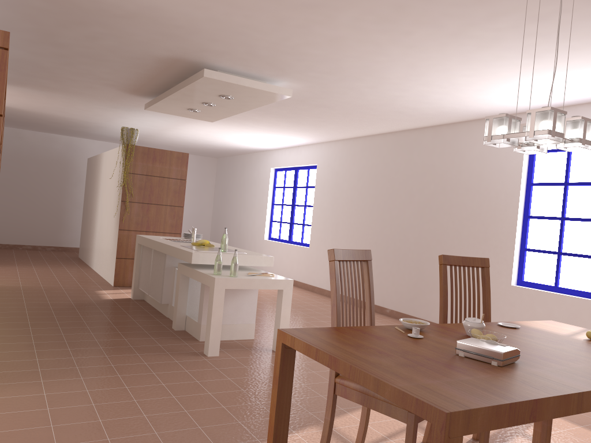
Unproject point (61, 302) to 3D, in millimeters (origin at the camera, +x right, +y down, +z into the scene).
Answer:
(-2627, 910, 5746)

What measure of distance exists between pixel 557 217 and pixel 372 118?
2405 mm

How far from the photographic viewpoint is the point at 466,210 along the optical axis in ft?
19.2

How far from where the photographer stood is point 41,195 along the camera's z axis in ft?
35.6

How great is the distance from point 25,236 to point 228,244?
4269 millimetres

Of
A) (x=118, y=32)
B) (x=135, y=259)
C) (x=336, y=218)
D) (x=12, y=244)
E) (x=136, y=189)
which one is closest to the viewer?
(x=118, y=32)

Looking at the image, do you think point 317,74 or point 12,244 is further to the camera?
point 12,244

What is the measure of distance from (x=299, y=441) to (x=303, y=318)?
3428 millimetres

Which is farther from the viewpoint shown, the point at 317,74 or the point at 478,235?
the point at 478,235

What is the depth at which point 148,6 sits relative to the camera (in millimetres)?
3393

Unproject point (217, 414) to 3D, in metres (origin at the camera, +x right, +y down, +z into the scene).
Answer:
(-0.45, 1.13, 3.00)

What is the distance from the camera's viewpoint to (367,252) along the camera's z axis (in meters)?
2.64

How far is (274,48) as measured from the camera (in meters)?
4.02

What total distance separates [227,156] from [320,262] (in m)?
4.70

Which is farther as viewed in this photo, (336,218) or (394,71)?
(336,218)

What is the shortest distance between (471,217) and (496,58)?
2.37 meters

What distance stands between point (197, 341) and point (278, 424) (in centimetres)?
273

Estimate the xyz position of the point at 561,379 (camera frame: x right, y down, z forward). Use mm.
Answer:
(876, 522, 1687)

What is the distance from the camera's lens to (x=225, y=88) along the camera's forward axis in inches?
192

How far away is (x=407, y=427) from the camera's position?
2.07 meters

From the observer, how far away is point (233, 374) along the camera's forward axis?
3.77 meters

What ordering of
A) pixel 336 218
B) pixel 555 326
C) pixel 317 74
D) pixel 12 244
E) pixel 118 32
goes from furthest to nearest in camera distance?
pixel 12 244, pixel 336 218, pixel 317 74, pixel 118 32, pixel 555 326

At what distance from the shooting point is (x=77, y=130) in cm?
1001
